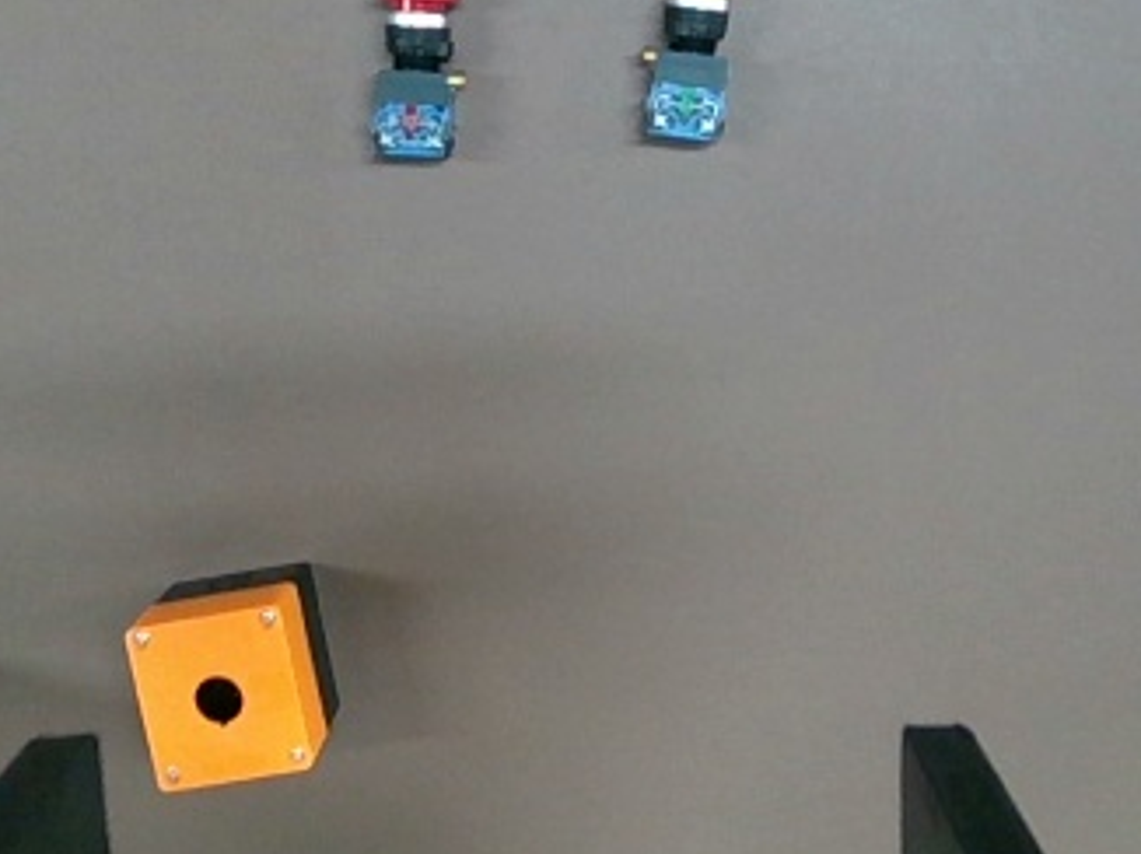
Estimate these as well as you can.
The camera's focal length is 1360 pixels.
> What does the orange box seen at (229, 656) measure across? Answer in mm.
~85mm
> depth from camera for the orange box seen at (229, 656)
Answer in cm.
~59.9cm
